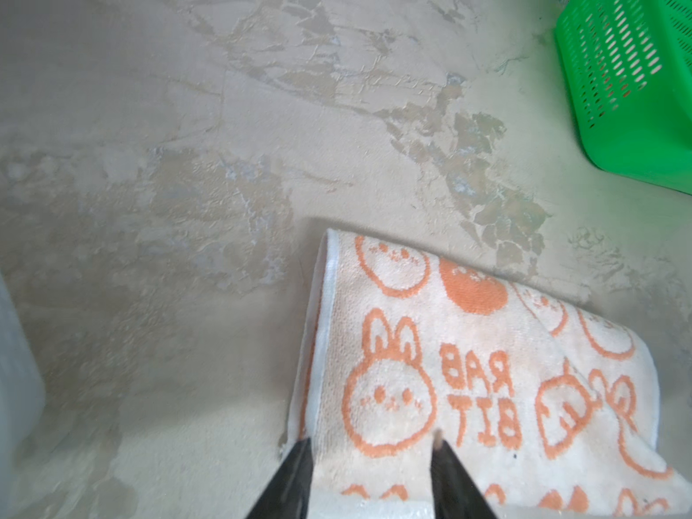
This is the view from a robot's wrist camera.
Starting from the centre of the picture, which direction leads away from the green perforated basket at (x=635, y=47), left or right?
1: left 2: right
1
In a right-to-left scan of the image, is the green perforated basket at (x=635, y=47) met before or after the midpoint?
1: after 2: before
2
